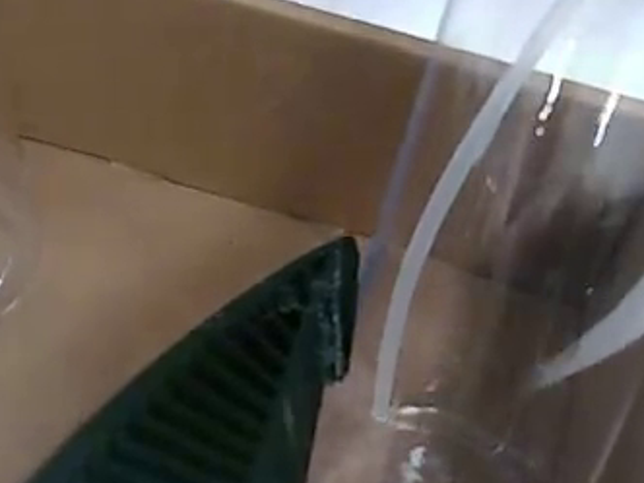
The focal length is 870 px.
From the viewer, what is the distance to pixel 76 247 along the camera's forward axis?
7.29 inches

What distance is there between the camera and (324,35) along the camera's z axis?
0.151m

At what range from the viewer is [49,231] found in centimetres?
18.7

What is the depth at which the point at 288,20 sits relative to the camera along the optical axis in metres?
0.151

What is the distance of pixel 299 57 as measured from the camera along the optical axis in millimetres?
158
